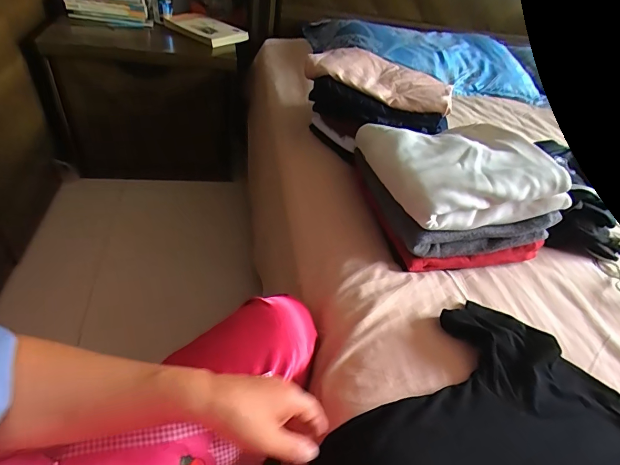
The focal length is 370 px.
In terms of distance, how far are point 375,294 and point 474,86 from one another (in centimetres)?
93.1

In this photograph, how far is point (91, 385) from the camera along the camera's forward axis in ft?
1.05

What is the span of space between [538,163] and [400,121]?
0.819 ft

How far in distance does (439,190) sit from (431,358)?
0.22 m

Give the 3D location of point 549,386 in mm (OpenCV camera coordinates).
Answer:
(298, 192, 467)

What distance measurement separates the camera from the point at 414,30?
4.152 ft

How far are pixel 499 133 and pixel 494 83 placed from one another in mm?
650

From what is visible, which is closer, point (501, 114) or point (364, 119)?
point (364, 119)

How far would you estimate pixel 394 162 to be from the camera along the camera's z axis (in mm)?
585

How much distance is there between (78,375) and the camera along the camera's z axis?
0.32 m

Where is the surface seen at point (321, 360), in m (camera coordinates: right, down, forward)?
(0.015, 0.168, 0.494)

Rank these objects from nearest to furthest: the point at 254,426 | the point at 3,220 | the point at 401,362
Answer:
the point at 254,426 < the point at 401,362 < the point at 3,220

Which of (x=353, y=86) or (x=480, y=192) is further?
(x=353, y=86)

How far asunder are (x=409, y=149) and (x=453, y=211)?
137mm

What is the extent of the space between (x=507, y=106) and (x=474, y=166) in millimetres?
754

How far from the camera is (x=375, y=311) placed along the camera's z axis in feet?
1.70

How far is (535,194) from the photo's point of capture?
1.767 ft

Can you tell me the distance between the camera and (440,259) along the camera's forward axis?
59.1 cm

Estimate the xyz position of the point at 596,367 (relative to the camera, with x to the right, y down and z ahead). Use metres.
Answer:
(0.390, 0.184, 0.510)

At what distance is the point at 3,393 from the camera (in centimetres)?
28.9

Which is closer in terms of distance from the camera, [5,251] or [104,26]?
[5,251]

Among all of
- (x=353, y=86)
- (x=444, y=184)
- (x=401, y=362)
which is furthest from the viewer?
(x=353, y=86)

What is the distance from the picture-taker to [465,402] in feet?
1.42
